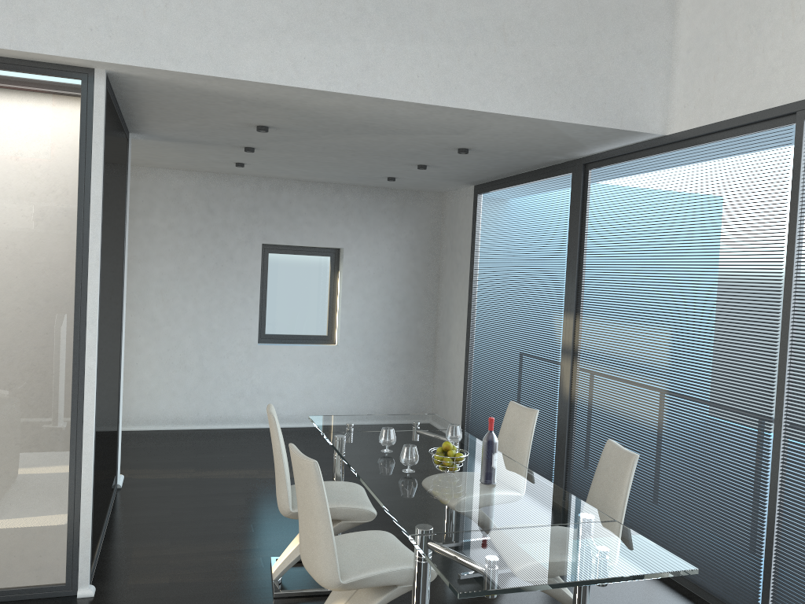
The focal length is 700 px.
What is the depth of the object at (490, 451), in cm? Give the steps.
Opposite edges: (492, 416), (487, 484)
Real size ~ 33.6 cm
Size in the image = sqrt((492 - 487)**2 + (484 - 416)**2) = 68 px
Distance = focal length * real size / size in the image = 700 * 33.6 / 68 = 345.9 cm
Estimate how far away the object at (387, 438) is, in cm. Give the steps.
Opposite edges: (387, 426), (387, 454)
Real size ~ 15.5 cm
Size in the image = 454 - 426 = 28 px
Distance = focal length * real size / size in the image = 700 * 15.5 / 28 = 387.5 cm
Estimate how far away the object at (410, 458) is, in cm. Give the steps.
Opposite edges: (409, 443), (409, 473)
Real size ~ 15.1 cm
Size in the image = 473 - 443 = 30 px
Distance = focal length * real size / size in the image = 700 * 15.1 / 30 = 352.3 cm
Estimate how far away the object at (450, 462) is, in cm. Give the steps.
Opposite edges: (428, 451), (466, 457)
Real size ~ 19.8 cm
Size in the image = sqrt((466 - 428)**2 + (457 - 451)**2) = 38 px
Distance = focal length * real size / size in the image = 700 * 19.8 / 38 = 364.7 cm
